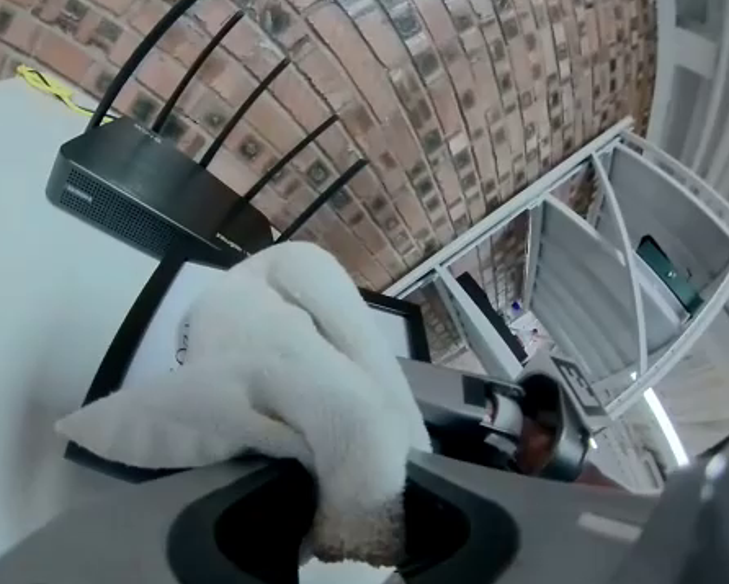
[request] Estimate depth: the point at x=273, y=151. Measure in cm.
[reply] Roughly 41.7 cm.
[request] Estimate depth: the point at x=348, y=265. Measure in cm.
[reply] Roughly 69.5 cm.
[request] Estimate depth: the point at x=435, y=197. Measure in cm.
[reply] Roughly 64.3 cm.
[request] Estimate depth: the point at x=522, y=182. Measure in cm.
[reply] Roughly 72.1 cm.
